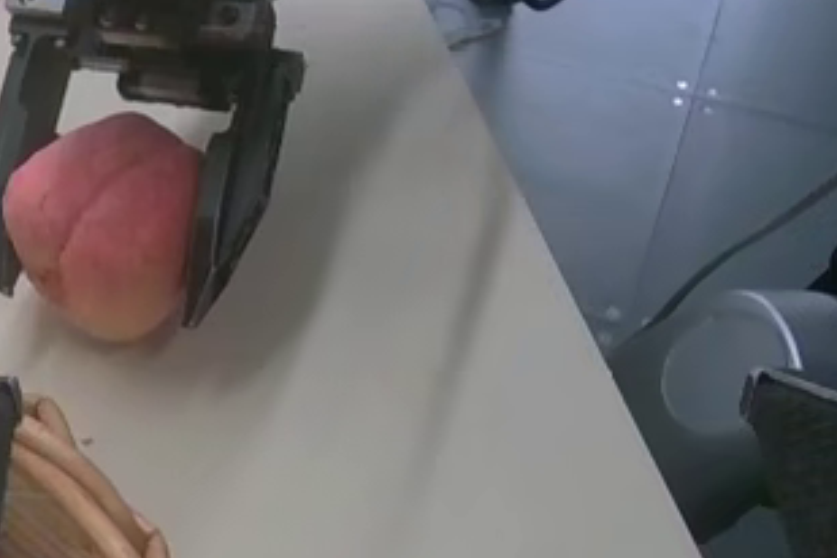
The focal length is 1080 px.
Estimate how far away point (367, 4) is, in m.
0.433
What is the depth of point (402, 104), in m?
0.393
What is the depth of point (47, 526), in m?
0.200
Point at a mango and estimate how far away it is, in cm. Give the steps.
Location: (104, 204)
Edge pixels: (82, 329), (111, 117)
Apparent size = √((111 − 82)² + (329 − 117)²) = 214 px
Actual size ≈ 6.0 cm
Distance = focal length × actual size ÷ apparent size = 1080 × 6.0 ÷ 214 = 30.3 cm
